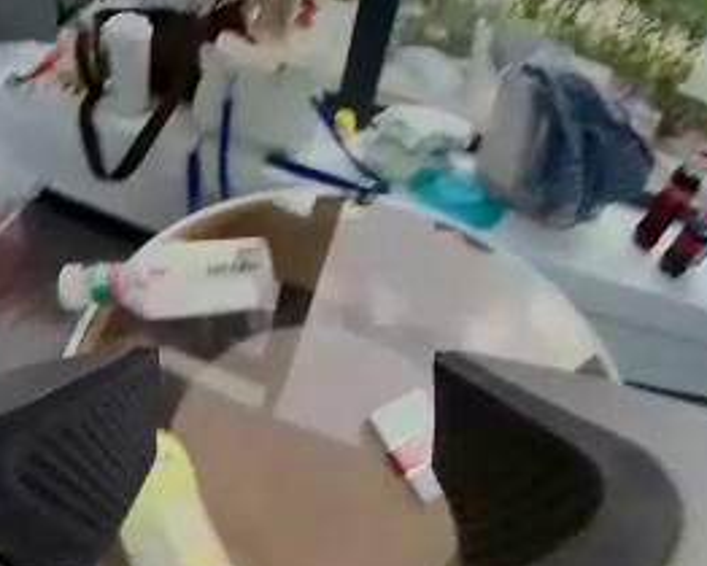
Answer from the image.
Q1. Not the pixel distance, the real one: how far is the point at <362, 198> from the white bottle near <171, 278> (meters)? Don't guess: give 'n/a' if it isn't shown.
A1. 0.320 m.

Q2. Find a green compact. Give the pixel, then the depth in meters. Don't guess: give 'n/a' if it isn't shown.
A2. n/a

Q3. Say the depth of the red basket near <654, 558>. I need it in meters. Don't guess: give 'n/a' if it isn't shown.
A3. n/a

